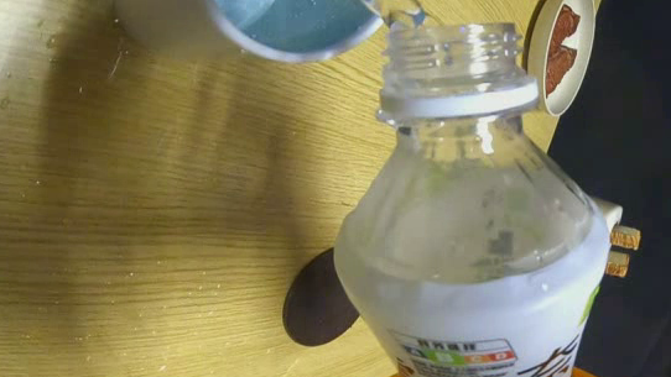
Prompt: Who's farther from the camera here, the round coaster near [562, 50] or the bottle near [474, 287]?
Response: the round coaster

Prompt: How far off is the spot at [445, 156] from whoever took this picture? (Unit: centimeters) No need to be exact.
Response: 8 cm

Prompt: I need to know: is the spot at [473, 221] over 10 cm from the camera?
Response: no

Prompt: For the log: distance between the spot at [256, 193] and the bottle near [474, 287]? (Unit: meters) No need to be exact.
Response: 0.23 m

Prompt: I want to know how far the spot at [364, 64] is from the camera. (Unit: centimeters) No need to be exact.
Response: 30 cm

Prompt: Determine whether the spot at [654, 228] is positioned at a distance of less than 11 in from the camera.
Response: no

